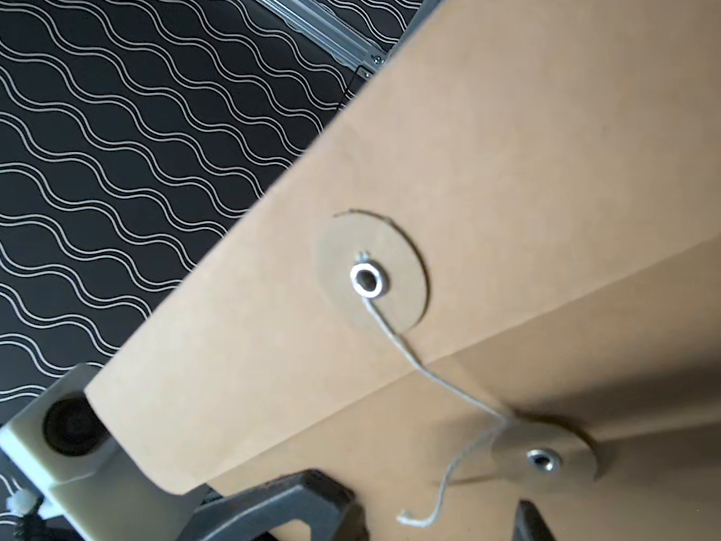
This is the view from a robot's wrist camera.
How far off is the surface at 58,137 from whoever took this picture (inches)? 24.7 inches.
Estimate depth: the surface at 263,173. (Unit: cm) Maybe 69.2 centimetres.
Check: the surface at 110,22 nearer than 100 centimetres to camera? yes
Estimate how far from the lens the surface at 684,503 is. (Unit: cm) Roughly 8.2 centimetres.
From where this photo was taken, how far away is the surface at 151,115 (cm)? Its depth is about 65.9 centimetres.
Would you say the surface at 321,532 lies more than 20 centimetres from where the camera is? no
